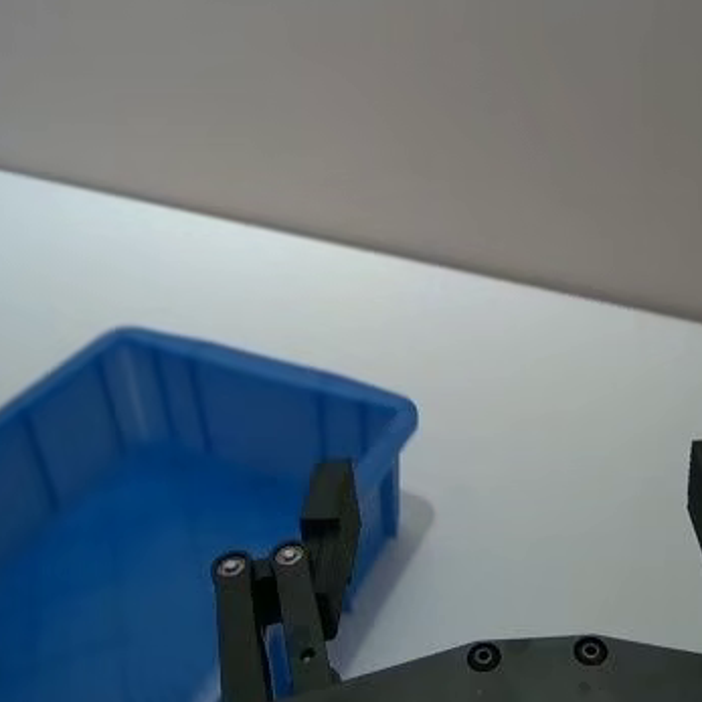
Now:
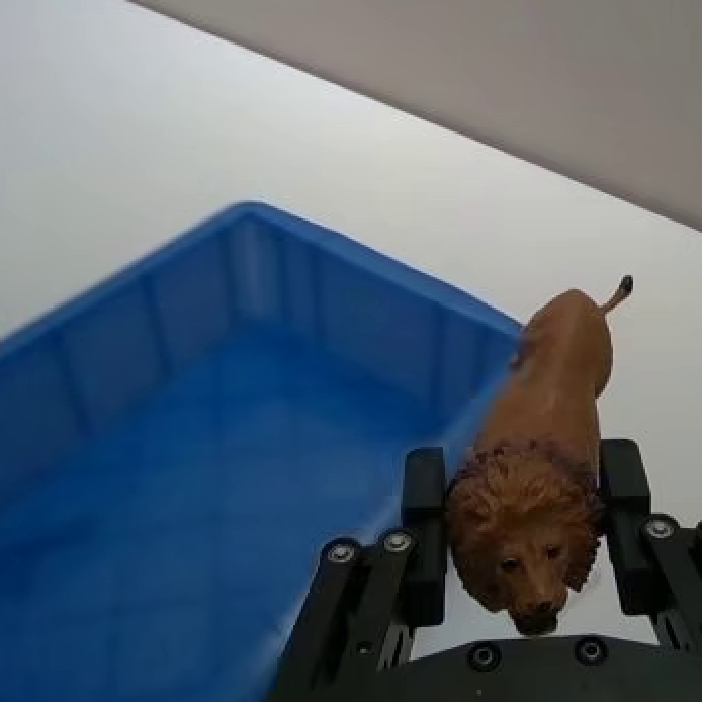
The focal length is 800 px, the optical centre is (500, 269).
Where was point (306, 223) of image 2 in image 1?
[179, 339]
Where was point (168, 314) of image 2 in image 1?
[50, 448]
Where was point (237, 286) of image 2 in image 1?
[118, 412]
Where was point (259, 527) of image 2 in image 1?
[167, 638]
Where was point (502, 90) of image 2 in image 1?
[357, 194]
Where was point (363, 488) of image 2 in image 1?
hidden
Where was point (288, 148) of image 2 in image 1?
[156, 279]
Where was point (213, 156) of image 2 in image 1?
[81, 298]
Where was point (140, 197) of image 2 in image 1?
[9, 348]
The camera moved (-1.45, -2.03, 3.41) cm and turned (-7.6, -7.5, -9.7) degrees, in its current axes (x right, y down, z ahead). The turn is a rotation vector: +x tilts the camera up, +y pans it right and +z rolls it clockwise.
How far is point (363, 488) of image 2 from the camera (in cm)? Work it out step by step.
In image 1: hidden, so can't triangulate
Depth by eye ≈ 35.7 cm
